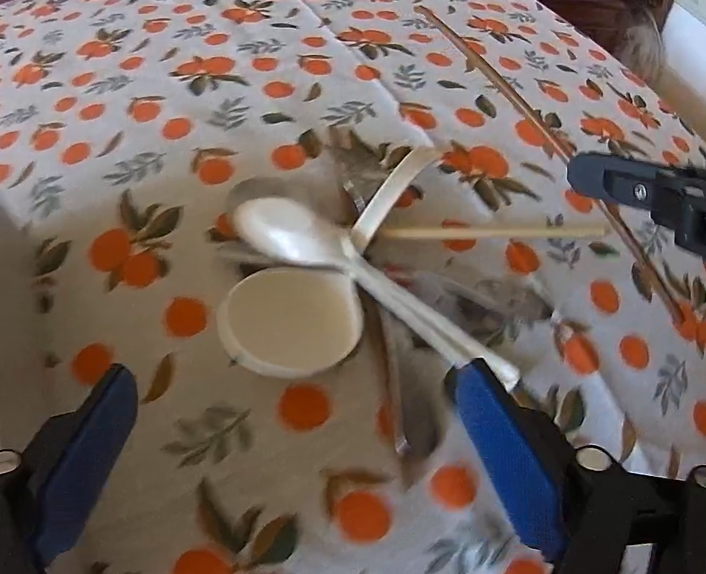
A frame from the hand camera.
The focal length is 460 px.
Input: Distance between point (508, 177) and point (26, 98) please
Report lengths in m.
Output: 0.370 metres.
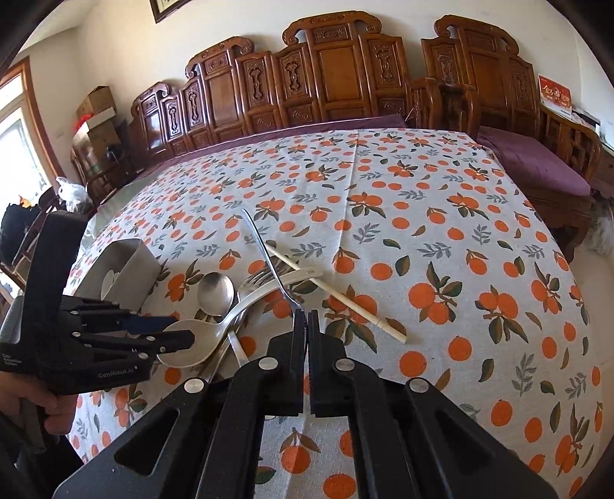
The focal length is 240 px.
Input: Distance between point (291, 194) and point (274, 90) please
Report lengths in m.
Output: 1.087 metres.
